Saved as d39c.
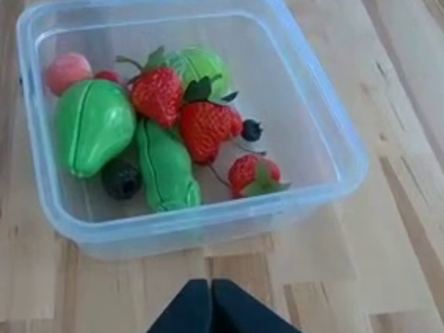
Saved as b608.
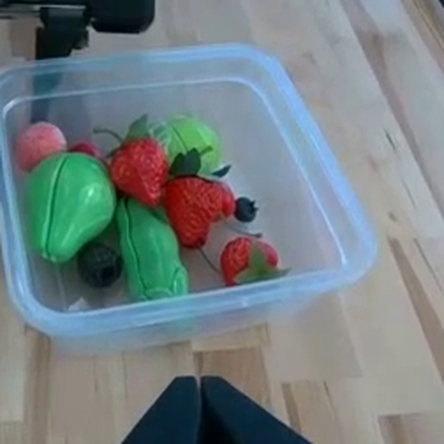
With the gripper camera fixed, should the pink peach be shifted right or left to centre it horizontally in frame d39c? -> Right.
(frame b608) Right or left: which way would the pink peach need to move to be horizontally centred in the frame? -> Right.
